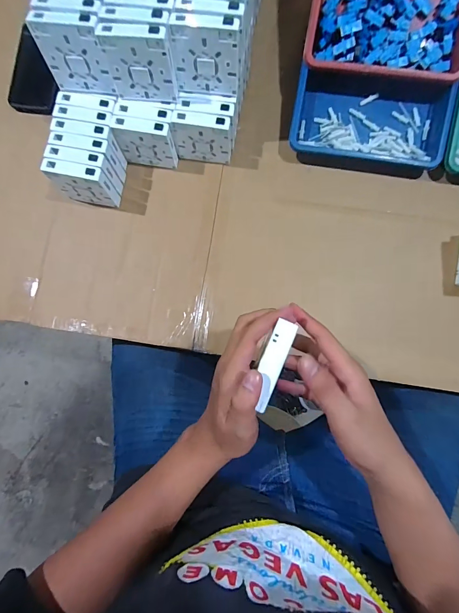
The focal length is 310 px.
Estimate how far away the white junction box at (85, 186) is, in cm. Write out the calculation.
Endpoints: (41, 171), (114, 187)
True span ≈ 11.6 cm
Apparent span = √((114 - 41)² + (187 - 171)²) = 75 px
Distance from the camera = focal length · true span / apparent span = 310 · 11.6 / 75 = 47.9 cm
